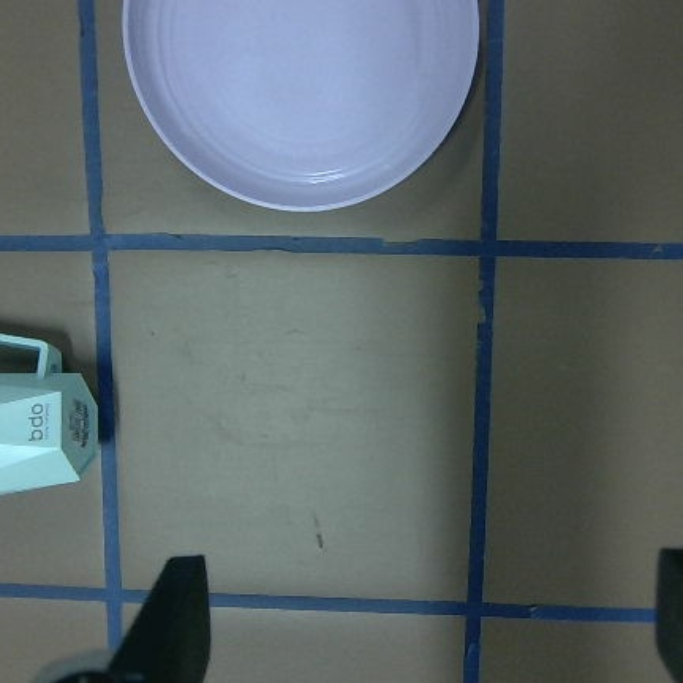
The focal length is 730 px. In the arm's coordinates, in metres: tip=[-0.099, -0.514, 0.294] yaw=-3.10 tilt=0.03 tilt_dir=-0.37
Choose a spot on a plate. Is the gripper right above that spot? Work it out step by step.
Plate: pixel (301, 54)
Where the gripper would land: (407, 349)
Error right in the image ≈ -0.059 m
Error up in the image ≈ 0.179 m
Image right, in the arm's axes = (cos(yaw), sin(yaw)) = (cos(-3.10), sin(-3.10)) = (-0.999, -0.042)
Image up, in the arm's axes = (-sin(yaw), cos(yaw)) = (0.042, -0.999)
Move = error right × image right + error up × image up = -0.059 × (-0.999, -0.042) + 0.179 × (0.042, -0.999) = (0.066, -0.176) m
Goal = tip + move = (-0.099, -0.514) + (0.066, -0.176) = (-0.033, -0.690) m
Length of the move = √(0.066² + (-0.176)²) = 0.188 m
Lined up (within 0.02 m)? 0.188 ≥ 0.02, so no
